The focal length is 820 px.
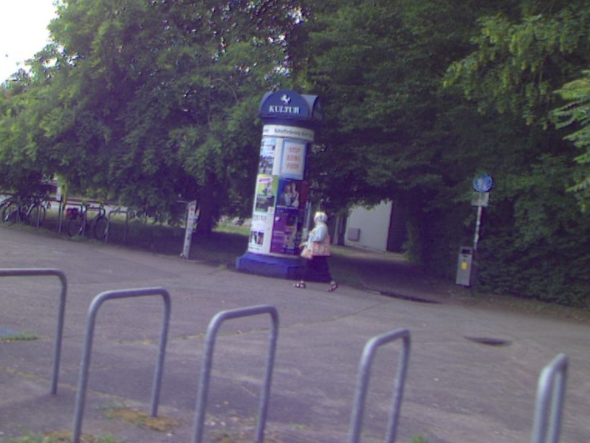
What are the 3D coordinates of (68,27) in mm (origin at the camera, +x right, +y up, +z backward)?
(-5881, 4894, -20687)

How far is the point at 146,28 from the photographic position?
2267cm

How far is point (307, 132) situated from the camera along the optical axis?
62.3 ft

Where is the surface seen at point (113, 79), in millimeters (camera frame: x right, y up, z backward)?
(-4871, 3677, -21568)

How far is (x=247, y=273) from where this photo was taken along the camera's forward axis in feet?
62.2

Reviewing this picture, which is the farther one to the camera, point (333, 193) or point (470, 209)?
point (333, 193)

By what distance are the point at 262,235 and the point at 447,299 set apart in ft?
14.3

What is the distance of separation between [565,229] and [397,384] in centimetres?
1413

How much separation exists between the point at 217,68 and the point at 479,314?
891 centimetres

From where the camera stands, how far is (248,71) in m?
22.3

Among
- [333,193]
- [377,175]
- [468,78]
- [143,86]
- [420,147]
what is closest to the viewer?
[468,78]

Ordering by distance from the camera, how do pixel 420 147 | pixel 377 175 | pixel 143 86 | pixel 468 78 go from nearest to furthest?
1. pixel 468 78
2. pixel 377 175
3. pixel 143 86
4. pixel 420 147

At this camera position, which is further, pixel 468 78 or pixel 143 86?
pixel 143 86

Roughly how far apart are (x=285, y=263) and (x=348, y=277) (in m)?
3.59

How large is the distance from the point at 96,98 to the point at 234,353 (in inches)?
569

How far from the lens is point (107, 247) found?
20.2 meters

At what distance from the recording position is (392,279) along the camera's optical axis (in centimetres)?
2335

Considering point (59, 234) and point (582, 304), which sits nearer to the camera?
point (582, 304)

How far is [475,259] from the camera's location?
19.9 metres

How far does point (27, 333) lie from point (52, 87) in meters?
16.0

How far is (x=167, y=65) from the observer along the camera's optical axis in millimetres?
21302

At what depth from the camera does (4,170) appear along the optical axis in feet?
68.5

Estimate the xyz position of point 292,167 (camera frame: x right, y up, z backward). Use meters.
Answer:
(-0.12, 1.19, -18.92)
